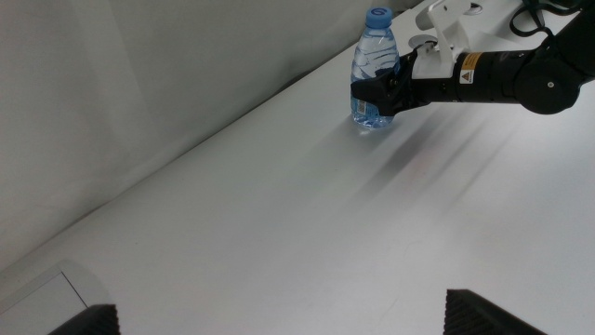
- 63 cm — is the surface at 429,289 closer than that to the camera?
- yes
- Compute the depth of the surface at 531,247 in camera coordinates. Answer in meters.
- About 0.446 m from the camera.
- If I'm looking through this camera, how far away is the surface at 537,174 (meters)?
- That's 0.506 m.
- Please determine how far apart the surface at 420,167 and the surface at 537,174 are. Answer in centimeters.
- Close to 13.5 cm.
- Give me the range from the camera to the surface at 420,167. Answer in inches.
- The camera is 21.0 in from the surface at 420,167.
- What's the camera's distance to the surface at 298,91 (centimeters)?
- I'd estimate 66.3 cm.
